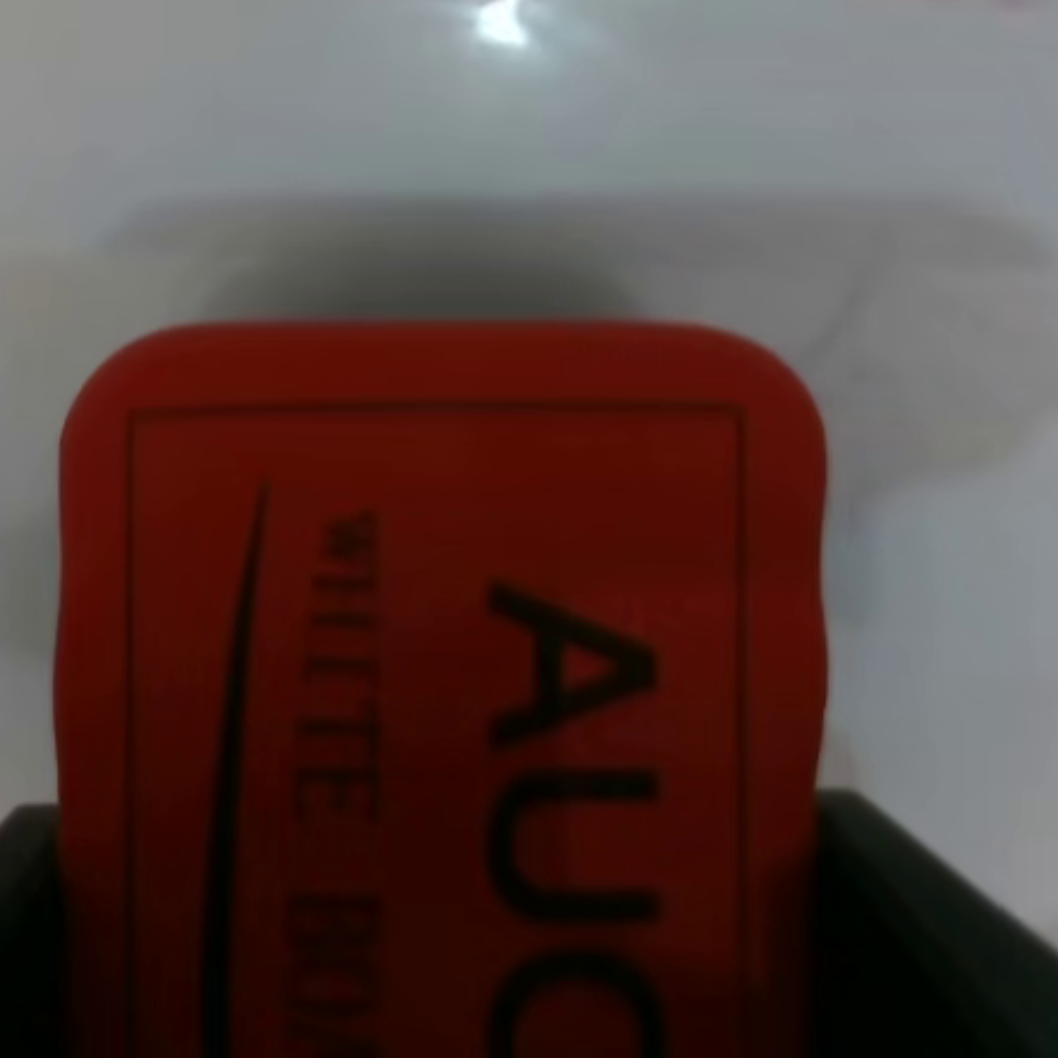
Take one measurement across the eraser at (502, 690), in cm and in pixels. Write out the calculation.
Physical span ≈ 5.2 cm
Edges: (56, 690), (824, 690)
Apparent span = 824 − 56 = 768 px
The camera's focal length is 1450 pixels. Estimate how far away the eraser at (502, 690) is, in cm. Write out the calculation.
Depth = focal length × physical span / apparent span = 1450 × 5.2 / 768 = 9.8 cm
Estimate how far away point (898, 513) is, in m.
0.138
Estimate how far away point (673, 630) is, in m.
0.099
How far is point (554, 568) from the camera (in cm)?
9.9
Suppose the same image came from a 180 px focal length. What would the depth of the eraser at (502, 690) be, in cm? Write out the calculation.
Depth = focal length × physical span / apparent span = 180 × 5.2 / 768 = 1.2 cm
